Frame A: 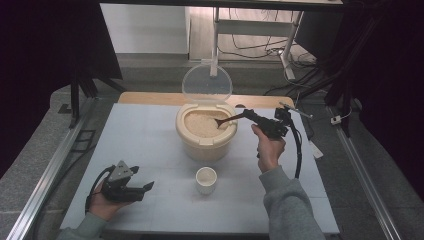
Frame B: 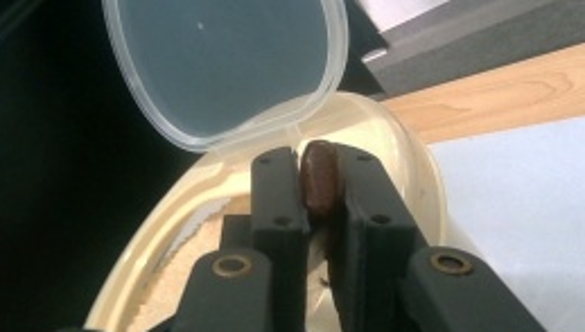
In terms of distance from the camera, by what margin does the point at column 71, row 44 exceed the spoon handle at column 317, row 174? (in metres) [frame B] 1.17
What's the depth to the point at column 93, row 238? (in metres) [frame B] 1.28
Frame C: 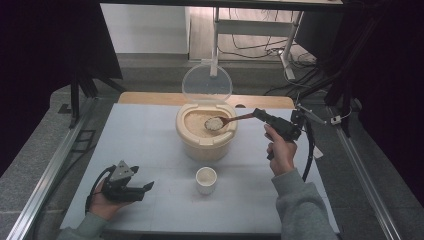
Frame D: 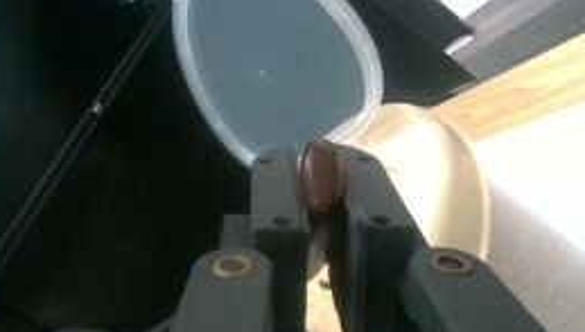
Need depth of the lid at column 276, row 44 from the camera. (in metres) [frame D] 0.26
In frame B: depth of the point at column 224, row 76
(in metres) 0.25
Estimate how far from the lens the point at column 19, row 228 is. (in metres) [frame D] 1.13
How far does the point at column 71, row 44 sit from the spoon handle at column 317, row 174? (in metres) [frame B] 1.35
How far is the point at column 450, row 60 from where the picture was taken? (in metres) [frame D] 1.90
